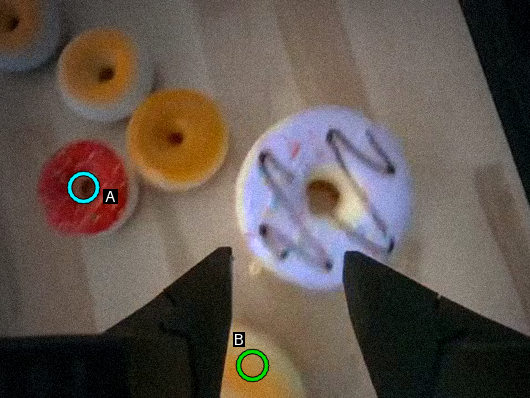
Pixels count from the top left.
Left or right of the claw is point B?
Hmm, left.
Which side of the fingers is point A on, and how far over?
My estimate is 4 inches to the left.
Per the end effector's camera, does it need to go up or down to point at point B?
Direction: down.
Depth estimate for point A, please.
I'd say 7 inches.
